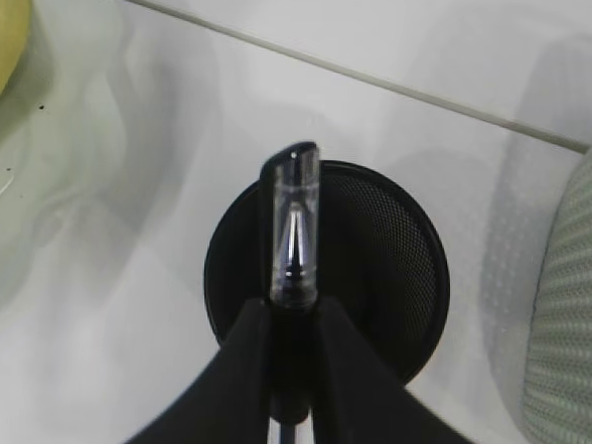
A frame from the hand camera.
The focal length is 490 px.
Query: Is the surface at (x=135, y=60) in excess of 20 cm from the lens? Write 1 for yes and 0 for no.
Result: 1
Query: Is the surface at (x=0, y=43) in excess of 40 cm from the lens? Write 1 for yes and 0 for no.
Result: 0
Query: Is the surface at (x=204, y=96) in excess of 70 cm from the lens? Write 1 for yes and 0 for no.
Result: 0
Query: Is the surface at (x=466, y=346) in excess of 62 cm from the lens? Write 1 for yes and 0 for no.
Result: 0
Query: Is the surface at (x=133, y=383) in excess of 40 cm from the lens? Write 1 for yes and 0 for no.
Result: 0
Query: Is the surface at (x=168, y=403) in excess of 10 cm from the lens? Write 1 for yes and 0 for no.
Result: 1
